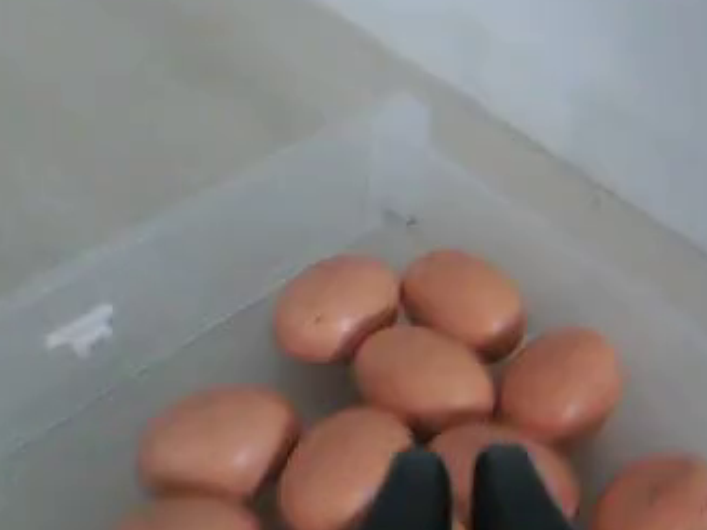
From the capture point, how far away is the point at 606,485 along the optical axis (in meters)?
0.387

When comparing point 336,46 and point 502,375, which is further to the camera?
point 336,46

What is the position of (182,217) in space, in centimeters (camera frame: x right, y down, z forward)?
(-6.7, -1.9, 43.5)

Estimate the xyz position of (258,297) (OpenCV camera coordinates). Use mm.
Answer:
(-43, 15, 494)

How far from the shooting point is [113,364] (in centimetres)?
45.3

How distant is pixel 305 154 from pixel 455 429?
143 millimetres

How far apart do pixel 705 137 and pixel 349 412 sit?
222mm

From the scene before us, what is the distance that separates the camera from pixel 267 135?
1.940 ft

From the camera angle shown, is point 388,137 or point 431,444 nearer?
point 431,444

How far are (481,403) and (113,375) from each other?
156 millimetres

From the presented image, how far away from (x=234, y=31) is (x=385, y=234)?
21.4 centimetres

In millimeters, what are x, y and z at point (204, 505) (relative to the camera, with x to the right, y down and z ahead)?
(-49, 80, 368)

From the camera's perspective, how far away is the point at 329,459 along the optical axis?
0.379 meters

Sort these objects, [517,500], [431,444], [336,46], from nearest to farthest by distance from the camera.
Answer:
[517,500]
[431,444]
[336,46]

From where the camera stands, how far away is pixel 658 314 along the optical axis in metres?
0.417

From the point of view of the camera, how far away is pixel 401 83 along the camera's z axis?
63.0cm

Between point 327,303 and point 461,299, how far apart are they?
0.055 m

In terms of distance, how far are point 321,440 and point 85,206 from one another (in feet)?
0.725

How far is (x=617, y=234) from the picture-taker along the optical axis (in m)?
0.533

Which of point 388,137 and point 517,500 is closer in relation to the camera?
point 517,500

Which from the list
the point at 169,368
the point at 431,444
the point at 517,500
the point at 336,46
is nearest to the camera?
the point at 517,500

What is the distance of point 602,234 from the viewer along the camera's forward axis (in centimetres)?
53.3

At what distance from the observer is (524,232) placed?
1.515 ft
